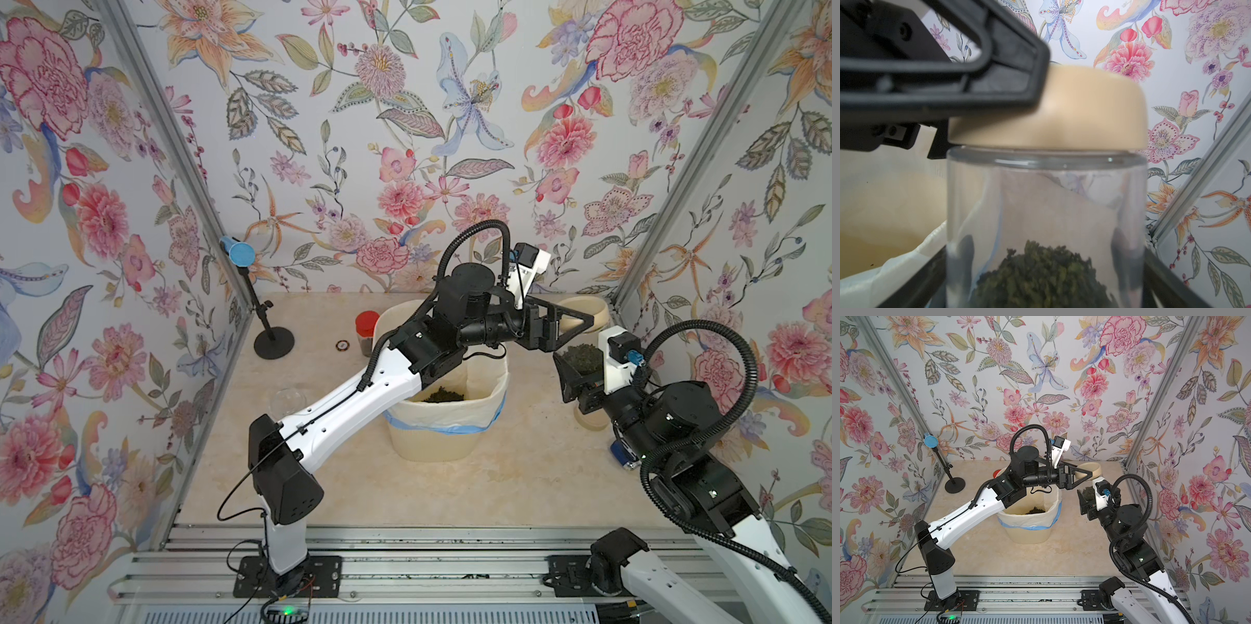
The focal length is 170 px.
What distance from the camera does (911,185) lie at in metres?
0.351

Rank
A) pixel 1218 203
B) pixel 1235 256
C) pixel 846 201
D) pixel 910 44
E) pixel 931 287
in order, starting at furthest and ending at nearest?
pixel 1218 203 → pixel 1235 256 → pixel 846 201 → pixel 910 44 → pixel 931 287

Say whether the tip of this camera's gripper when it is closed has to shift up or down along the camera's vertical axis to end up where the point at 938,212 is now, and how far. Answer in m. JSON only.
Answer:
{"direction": "down", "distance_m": 0.075}

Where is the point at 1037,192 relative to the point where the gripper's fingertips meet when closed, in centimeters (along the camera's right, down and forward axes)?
(-0.1, -3.6, -4.0)

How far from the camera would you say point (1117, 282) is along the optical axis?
67mm

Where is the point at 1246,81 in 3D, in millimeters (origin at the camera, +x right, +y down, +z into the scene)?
(511, -172, 442)

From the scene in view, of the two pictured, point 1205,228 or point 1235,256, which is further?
point 1205,228

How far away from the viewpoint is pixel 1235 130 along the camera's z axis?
472 millimetres

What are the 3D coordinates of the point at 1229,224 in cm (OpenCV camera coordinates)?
(46.0, 16.3, 44.6)

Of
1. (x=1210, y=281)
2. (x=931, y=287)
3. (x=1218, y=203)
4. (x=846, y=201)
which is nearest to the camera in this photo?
(x=931, y=287)

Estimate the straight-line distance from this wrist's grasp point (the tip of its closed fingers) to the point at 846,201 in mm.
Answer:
379

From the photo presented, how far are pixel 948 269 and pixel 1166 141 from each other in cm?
64.1

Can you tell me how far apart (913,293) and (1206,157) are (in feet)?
2.325

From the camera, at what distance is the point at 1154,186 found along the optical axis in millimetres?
617

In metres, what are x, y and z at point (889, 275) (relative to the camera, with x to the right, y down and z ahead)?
(-0.124, 0.090, 0.138)

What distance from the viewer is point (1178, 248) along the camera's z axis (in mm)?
579

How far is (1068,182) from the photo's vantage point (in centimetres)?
5.6

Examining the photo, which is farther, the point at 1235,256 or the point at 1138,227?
the point at 1235,256

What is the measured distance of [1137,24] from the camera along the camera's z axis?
17.88 inches

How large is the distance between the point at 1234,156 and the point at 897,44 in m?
0.712

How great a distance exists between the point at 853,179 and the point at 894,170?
55mm

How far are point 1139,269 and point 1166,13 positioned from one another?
58.5 cm

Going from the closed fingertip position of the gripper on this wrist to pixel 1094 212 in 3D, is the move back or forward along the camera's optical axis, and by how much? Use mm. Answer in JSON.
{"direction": "back", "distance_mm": 36}

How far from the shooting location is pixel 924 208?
0.375 metres

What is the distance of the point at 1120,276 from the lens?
6.8 cm

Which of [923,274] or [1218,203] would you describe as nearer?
[923,274]

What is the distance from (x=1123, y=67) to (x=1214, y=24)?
0.682ft
